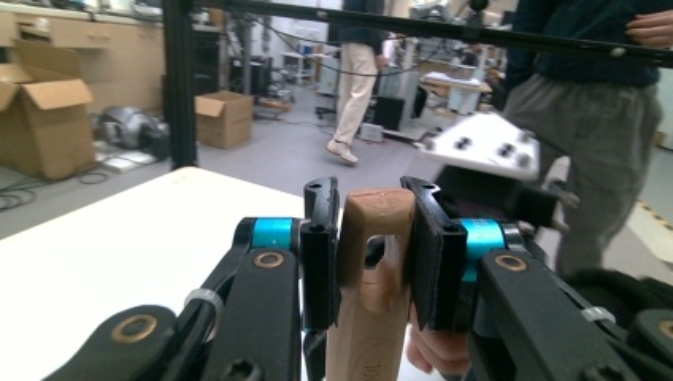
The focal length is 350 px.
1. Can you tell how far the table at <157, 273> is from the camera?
about 42.6 cm
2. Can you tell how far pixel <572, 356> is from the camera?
about 4.7 cm
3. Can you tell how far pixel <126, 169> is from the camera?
about 207.6 cm
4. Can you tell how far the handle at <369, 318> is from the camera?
about 9.6 cm
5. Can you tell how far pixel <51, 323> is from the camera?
about 34.1 cm
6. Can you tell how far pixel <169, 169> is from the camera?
about 215.6 cm
